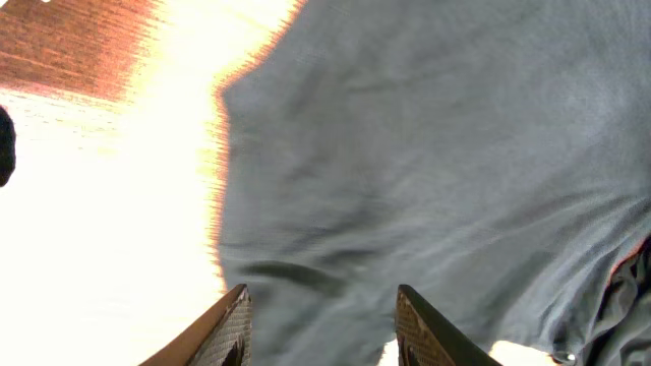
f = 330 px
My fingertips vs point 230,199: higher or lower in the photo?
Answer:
lower
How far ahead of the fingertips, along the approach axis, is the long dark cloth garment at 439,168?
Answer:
156 millimetres
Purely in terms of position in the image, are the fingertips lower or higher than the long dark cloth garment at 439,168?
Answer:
lower
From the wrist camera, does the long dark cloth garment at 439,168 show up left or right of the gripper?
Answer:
right
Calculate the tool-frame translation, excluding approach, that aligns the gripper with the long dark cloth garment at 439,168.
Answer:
right: 85 millimetres and down: 25 millimetres
